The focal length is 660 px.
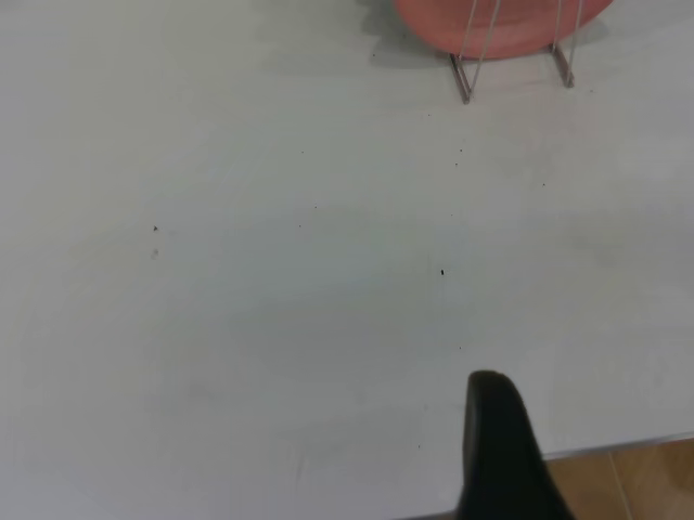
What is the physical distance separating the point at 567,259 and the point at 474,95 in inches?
6.34

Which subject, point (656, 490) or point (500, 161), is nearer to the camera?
point (656, 490)

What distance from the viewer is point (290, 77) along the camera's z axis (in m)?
0.564

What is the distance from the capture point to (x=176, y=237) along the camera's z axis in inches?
19.70

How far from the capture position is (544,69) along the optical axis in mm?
549

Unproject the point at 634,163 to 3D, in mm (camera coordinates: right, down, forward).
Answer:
(210, -79, 502)

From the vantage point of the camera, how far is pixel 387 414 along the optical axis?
430mm

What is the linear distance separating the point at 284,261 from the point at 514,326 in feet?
0.555

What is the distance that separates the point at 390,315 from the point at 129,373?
0.183 metres

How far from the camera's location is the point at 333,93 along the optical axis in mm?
553

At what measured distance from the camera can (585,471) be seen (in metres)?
0.412

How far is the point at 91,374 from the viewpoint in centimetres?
45.6

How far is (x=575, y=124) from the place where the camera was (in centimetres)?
52.2

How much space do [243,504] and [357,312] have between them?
144 mm

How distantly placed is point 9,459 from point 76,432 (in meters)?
0.045

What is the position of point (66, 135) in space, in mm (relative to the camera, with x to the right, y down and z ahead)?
(-236, -109, 550)

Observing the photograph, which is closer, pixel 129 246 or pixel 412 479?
pixel 412 479

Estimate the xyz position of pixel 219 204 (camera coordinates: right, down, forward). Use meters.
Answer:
(-0.104, -0.049, 0.511)

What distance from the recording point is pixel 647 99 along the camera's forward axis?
52.8 centimetres

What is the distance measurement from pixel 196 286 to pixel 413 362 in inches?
6.52
